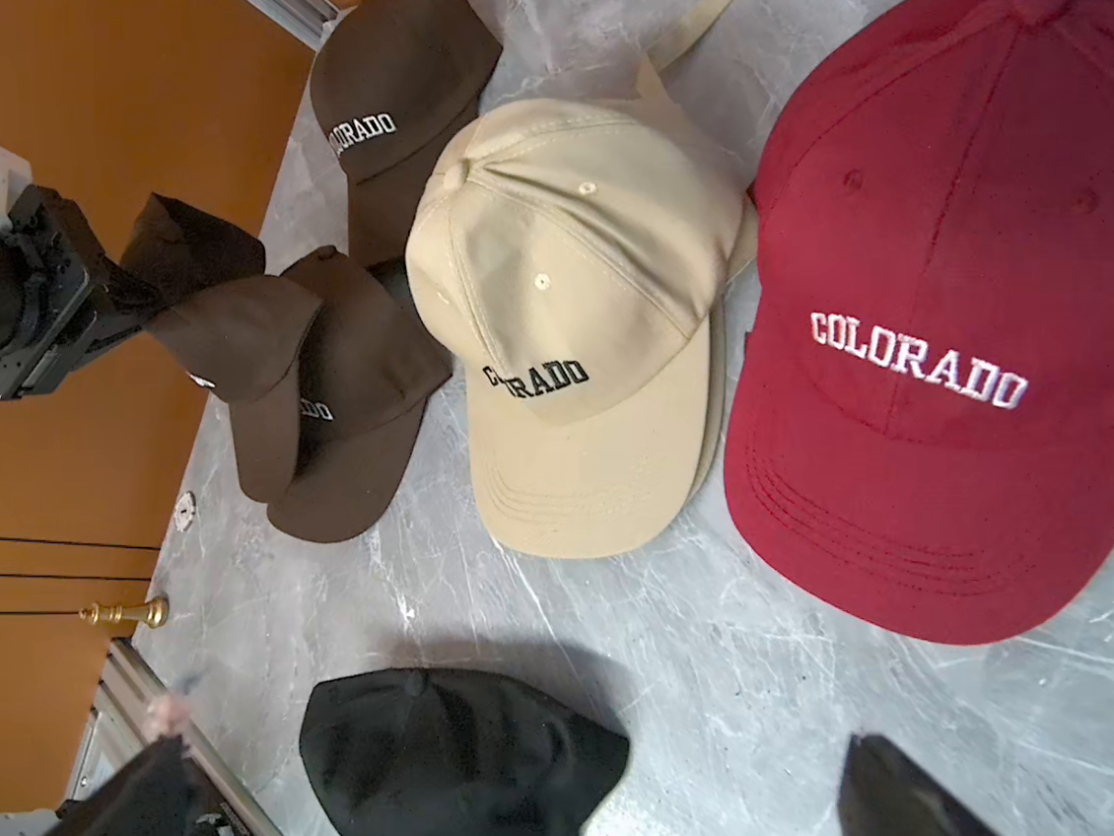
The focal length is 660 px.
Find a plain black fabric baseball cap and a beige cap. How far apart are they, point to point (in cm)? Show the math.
Plain black fabric baseball cap: pixel (459, 774), depth ≈ 35.4 cm
Beige cap: pixel (578, 236), depth ≈ 34.2 cm
Difference across the image ≈ 27.2 cm
Depth difference = 35.4 - 34.2 = 1.2 cm
Distance = √(difference across the image² + depth difference²) = √(27.2² + 1.2²) = 27.2 cm
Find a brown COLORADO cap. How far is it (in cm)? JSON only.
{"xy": [236, 330], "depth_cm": 42.3}
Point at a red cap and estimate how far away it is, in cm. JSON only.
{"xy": [1051, 232], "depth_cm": 21.4}
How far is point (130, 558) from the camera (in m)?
0.766
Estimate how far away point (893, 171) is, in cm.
24.0
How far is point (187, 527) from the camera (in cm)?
72.1
